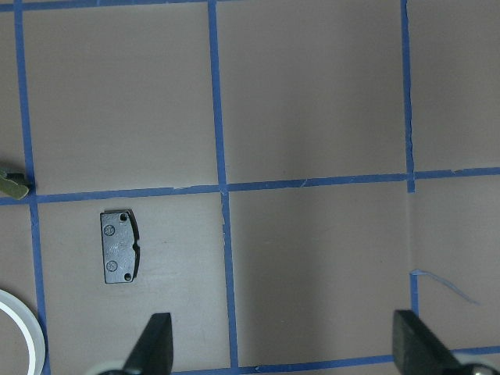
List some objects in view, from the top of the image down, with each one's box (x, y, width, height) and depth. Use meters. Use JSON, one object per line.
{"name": "green object", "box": [0, 169, 30, 31], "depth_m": 0.428}
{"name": "white ring", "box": [0, 290, 45, 85], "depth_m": 0.444}

